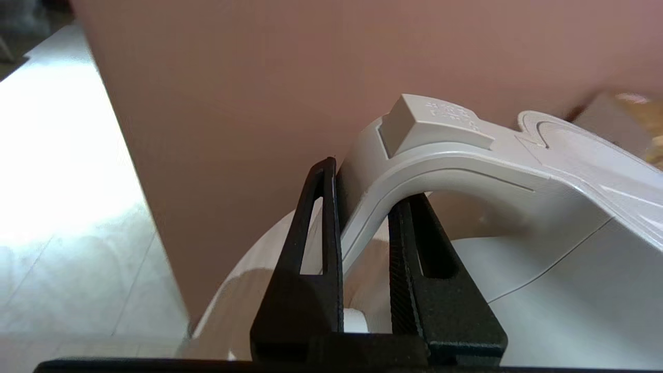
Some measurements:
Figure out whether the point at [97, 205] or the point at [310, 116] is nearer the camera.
the point at [310, 116]
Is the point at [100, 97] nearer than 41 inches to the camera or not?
no
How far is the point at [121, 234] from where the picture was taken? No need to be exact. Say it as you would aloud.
forty-five inches
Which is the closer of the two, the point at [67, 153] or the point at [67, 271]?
the point at [67, 271]
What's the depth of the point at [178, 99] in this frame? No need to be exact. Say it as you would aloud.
seventeen inches
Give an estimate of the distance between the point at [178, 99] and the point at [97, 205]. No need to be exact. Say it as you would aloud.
forty inches
